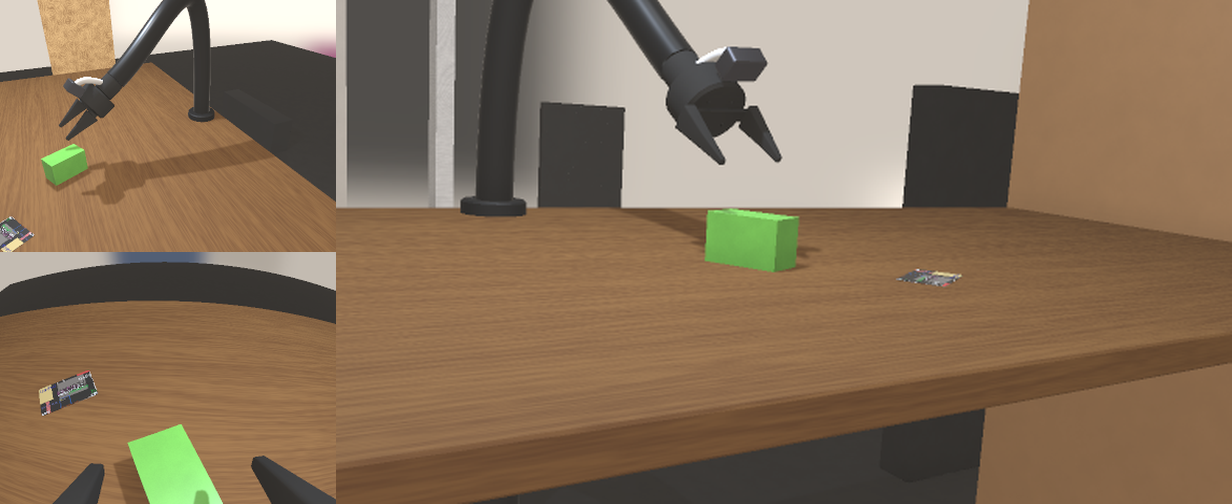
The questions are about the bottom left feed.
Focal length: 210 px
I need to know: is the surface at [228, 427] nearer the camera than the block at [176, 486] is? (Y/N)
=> N.
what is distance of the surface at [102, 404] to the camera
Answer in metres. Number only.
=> 0.256
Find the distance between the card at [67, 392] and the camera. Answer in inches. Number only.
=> 10.5
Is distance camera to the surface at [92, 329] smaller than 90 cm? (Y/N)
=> Y.
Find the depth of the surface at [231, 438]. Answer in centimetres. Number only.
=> 22.4
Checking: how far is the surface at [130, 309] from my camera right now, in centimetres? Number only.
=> 43.4
